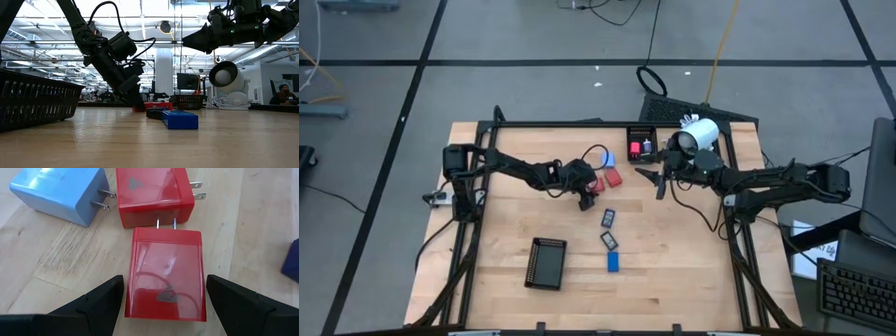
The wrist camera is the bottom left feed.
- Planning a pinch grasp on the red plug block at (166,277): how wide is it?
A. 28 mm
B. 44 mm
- B.
